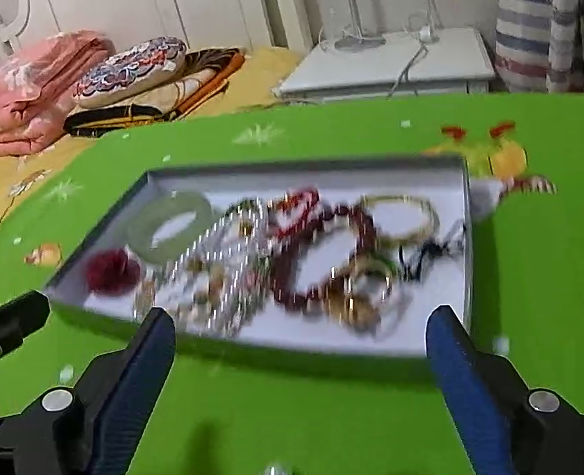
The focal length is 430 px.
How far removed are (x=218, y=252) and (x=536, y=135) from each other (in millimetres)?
301

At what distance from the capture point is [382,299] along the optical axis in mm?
249

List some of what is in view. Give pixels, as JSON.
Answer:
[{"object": "gold bangle", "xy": [402, 218]}]

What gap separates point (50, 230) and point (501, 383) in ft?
1.529

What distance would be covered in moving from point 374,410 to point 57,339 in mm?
240

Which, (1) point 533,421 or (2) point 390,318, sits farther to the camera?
(2) point 390,318

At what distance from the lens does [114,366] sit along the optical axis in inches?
3.49

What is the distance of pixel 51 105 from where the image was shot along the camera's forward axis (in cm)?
122.8

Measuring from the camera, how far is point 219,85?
3.766ft

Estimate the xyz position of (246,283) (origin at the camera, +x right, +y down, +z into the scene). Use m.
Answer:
(-0.030, 0.030, 0.279)

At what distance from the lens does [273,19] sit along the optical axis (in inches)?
50.00

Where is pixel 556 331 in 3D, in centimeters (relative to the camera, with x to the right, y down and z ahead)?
(14.4, 5.4, 19.9)

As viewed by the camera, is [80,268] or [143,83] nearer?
[80,268]

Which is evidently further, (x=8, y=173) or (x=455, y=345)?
(x=8, y=173)

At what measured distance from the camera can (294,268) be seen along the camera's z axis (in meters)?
0.291

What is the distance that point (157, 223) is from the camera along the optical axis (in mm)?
368

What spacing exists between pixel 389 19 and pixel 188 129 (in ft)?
3.093

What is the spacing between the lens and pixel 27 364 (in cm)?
27.6
